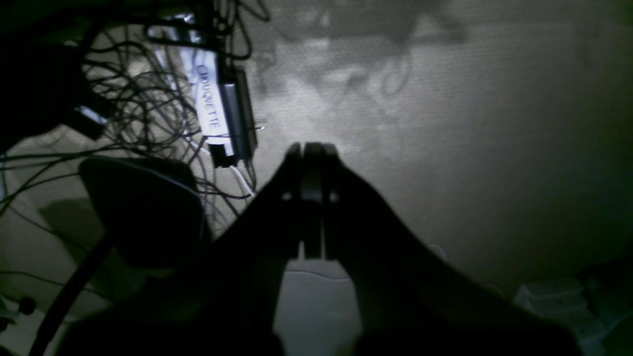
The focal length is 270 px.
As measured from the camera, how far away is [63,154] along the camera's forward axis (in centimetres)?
71.3

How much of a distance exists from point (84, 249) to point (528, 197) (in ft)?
4.90

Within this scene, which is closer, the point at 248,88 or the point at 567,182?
the point at 248,88

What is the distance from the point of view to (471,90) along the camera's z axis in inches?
27.54

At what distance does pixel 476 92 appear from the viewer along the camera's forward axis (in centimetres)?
70.2

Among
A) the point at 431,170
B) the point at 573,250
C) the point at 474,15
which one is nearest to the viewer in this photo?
the point at 474,15

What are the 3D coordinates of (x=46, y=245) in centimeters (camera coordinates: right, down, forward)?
(-88.5, 21.9, 87.3)

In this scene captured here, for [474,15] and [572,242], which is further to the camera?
[572,242]

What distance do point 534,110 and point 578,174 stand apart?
0.34 m

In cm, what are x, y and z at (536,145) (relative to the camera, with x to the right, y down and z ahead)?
(65.1, -9.9, 79.8)

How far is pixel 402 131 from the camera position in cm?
74.8

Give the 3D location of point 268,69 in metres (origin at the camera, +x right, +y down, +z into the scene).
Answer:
(-0.115, -0.258, 0.642)

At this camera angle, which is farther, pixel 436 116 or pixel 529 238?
pixel 529 238

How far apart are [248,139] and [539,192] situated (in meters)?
0.95

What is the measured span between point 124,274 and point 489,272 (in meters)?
1.39

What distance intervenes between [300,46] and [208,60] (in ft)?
0.67

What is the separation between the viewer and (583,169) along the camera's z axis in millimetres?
864

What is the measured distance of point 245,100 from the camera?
0.65 meters

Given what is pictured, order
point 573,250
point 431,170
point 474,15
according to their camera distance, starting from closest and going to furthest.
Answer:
point 474,15 < point 431,170 < point 573,250

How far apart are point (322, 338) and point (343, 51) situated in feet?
3.80

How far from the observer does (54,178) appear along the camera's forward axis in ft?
2.47

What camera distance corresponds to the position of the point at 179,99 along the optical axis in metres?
0.65

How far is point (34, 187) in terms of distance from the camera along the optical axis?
0.76 metres
